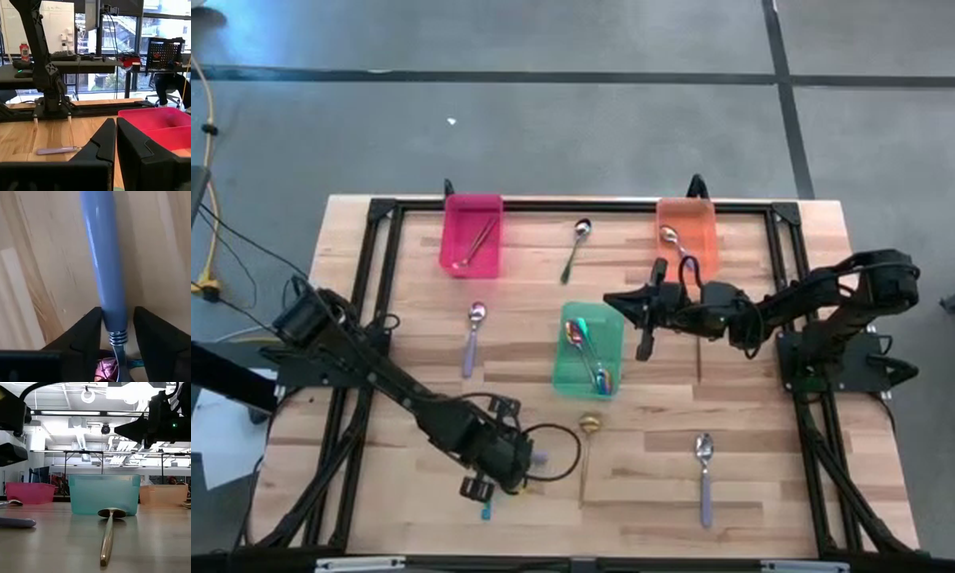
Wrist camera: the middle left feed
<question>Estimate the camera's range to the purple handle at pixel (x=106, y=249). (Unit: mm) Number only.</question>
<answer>86</answer>
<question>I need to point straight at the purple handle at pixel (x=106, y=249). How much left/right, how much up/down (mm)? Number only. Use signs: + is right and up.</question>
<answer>(-9, 41)</answer>
